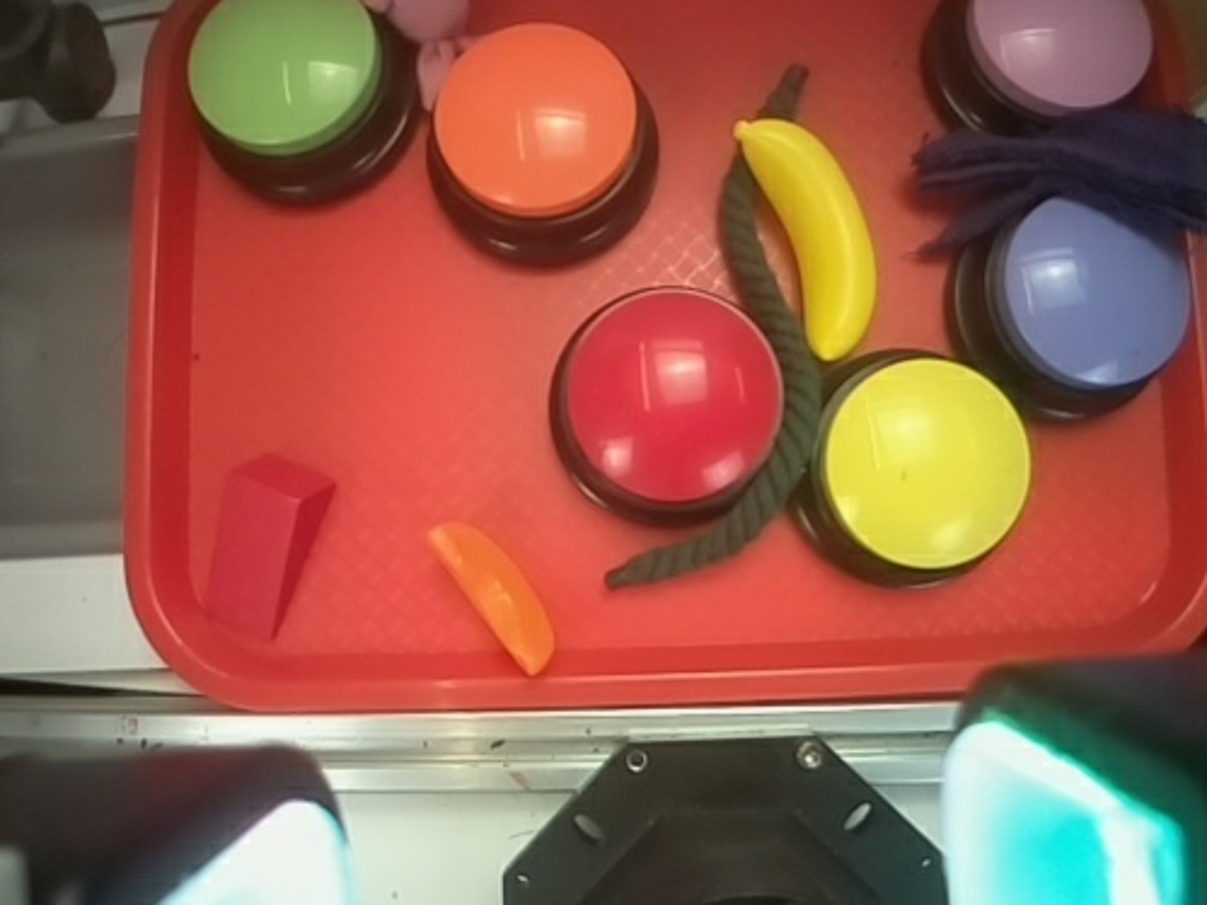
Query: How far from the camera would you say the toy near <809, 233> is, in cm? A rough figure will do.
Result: It's about 28cm away.
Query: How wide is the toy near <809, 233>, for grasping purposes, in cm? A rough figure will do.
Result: I'd estimate 3cm.
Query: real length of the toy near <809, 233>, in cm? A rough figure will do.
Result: It's 8cm long.
